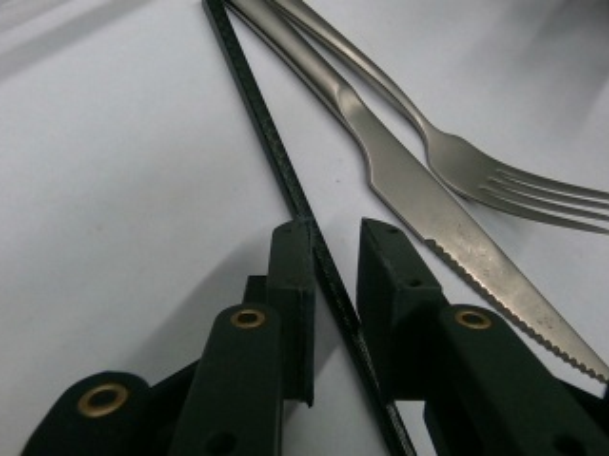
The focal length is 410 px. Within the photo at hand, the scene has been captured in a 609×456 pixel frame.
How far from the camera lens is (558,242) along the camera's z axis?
14.6 centimetres

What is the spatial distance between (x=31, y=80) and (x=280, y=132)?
0.081 m

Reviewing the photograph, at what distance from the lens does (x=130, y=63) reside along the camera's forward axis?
140 millimetres

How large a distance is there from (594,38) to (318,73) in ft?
0.513

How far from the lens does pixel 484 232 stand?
136 mm

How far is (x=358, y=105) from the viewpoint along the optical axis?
14.8cm

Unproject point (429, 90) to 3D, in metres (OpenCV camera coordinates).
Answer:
(0.050, -0.056, 0.167)

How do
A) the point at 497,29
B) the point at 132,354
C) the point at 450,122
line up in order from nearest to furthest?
the point at 132,354 → the point at 450,122 → the point at 497,29

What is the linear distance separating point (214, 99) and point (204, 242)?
0.174 ft

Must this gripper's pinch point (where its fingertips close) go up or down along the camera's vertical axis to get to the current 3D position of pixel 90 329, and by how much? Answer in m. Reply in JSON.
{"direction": "down", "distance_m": 0.018}

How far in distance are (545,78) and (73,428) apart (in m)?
0.214

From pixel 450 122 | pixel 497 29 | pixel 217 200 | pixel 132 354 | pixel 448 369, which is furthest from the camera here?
pixel 497 29

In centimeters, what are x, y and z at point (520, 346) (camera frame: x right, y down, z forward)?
(3.2, 1.8, 6.2)

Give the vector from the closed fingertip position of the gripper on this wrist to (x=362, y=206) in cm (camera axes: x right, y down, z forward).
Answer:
(1.1, -1.5, 2.1)

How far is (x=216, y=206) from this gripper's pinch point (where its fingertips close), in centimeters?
3.9

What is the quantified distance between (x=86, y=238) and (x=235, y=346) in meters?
0.071

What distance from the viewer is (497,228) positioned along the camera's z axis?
0.142m

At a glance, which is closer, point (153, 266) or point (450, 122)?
point (153, 266)

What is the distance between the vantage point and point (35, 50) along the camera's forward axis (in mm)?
134

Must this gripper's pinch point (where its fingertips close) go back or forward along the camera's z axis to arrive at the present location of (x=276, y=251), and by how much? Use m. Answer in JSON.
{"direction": "back", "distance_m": 0.030}

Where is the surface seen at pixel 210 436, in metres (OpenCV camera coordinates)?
(-0.011, 0.024, 0.047)

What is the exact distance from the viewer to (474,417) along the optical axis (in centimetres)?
5.4

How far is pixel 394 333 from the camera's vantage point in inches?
2.91

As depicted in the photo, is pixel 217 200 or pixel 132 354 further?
pixel 217 200

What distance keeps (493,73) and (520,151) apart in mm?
42

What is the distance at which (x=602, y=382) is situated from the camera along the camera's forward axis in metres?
0.124

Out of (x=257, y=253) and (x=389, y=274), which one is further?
(x=257, y=253)
